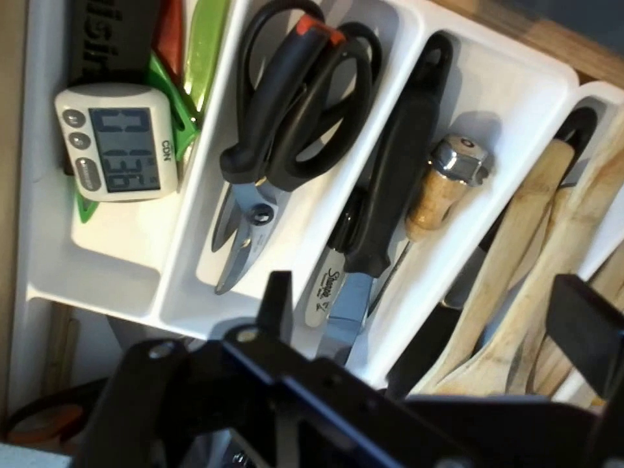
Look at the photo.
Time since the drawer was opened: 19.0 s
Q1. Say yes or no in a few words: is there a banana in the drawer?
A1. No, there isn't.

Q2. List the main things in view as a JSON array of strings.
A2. ["white drawer organizer", "digital timer", "black-handled shears", "black-handled tool with a metal blade", "marker", "tool with a wooden handle and metal cap", "wooden utensils", "black gripper"]

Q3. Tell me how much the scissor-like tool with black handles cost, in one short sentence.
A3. The photo can't show what it cost, so I can't tell.

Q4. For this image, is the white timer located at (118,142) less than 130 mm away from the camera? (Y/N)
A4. N

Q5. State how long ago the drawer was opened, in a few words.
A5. 19.0 s

